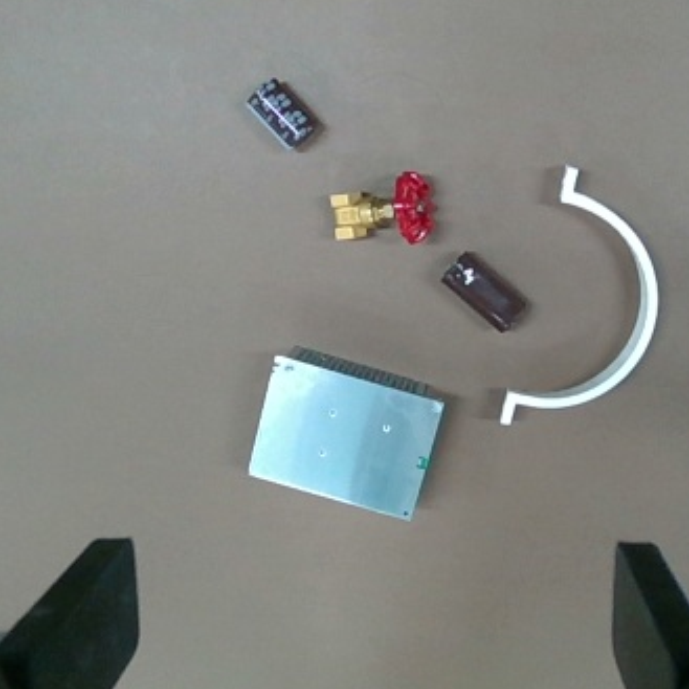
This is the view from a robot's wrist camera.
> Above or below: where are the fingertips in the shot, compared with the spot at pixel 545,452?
below
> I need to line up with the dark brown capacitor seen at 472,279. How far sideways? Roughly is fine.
right by 44 mm
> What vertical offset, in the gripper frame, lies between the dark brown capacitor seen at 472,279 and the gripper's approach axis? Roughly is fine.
up by 24 mm
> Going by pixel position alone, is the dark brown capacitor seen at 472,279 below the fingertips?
no
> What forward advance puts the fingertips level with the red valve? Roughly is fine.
418 mm
